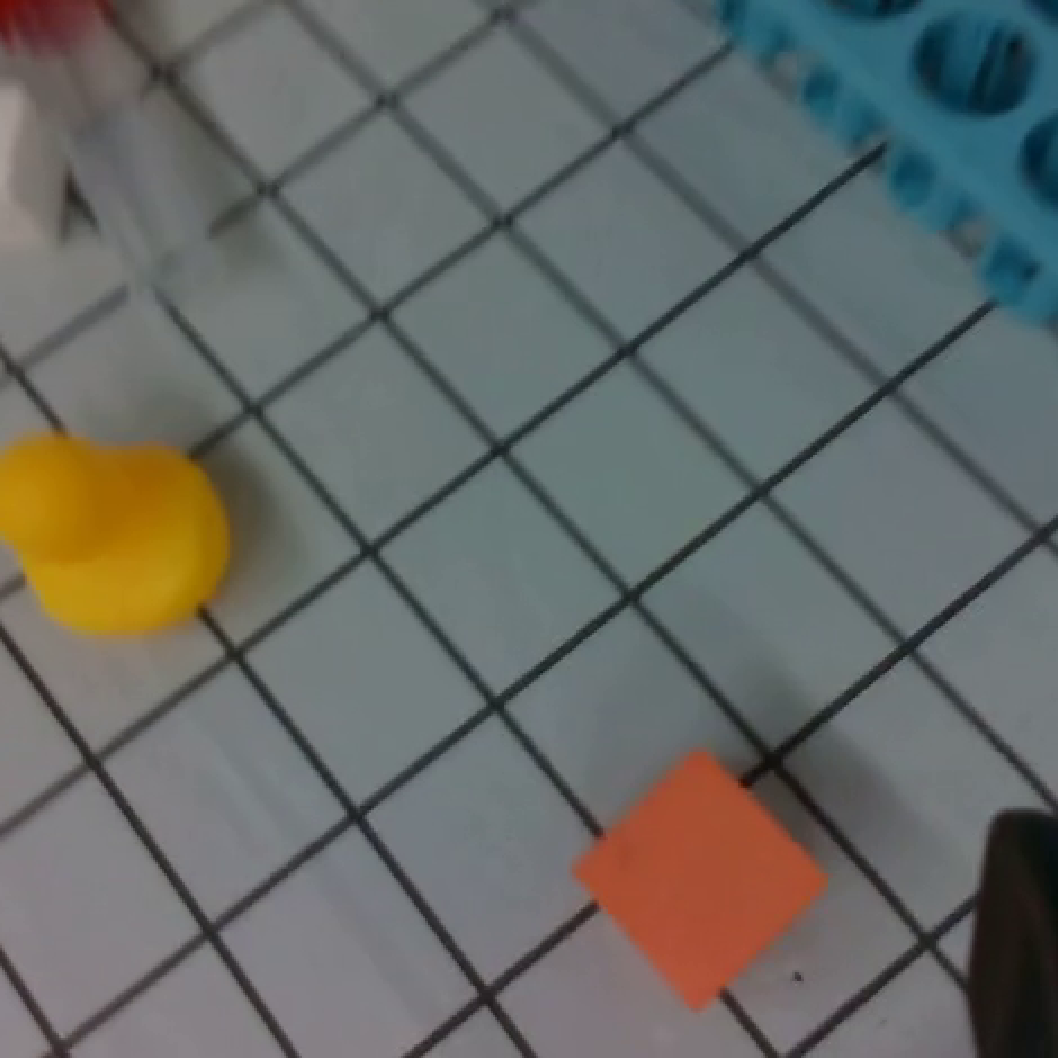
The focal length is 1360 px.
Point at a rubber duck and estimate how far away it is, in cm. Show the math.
Location: (118, 530)
Opposite edges: (105, 446), (105, 633)
Span in the image = 633 - 446 = 187 px
Actual span: about 4.3 cm
Depth = focal length * actual span / span in the image = 1360 * 4.3 / 187 = 31.3 cm
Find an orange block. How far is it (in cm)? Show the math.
Location: (698, 872)
Opposite edges: (633, 810), (765, 946)
Span in the image = sqrt((765 - 633)^2 + (946 - 810)^2) = 190 px
Actual span: about 3.6 cm
Depth = focal length * actual span / span in the image = 1360 * 3.6 / 190 = 25.8 cm
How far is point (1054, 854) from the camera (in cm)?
10.2
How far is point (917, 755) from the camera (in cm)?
31.1
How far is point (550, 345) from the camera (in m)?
0.349
